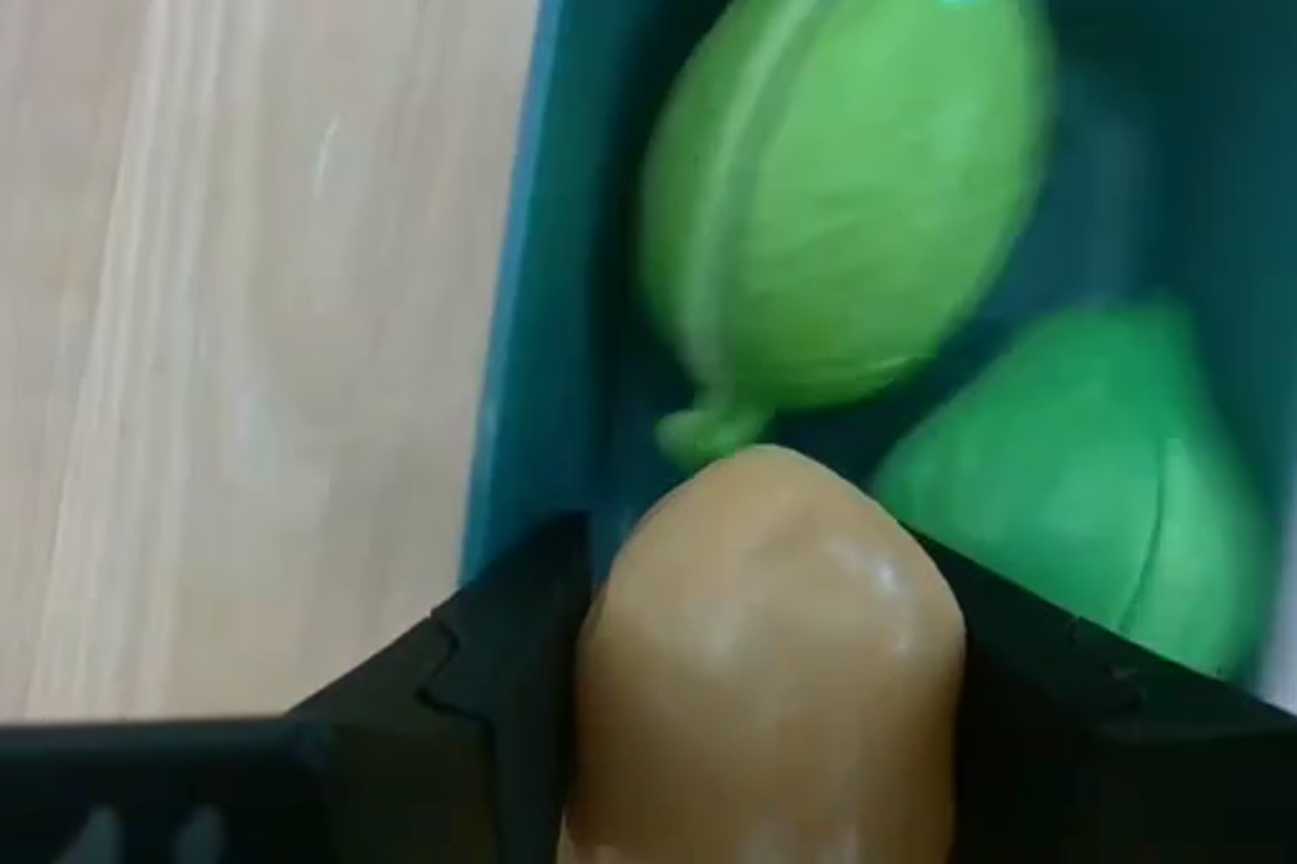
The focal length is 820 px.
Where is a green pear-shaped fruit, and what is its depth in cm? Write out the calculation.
Pixel: (842, 168)
Edge pixels: (642, 209), (1027, 209)
Apparent size = 1027 - 642 = 385 px
Physical size ≈ 5.0 cm
Depth = focal length * physical size / apparent size = 820 * 5.0 / 385 = 10.6 cm
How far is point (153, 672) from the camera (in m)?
0.142
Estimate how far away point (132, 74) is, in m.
0.140
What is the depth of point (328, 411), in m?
0.142
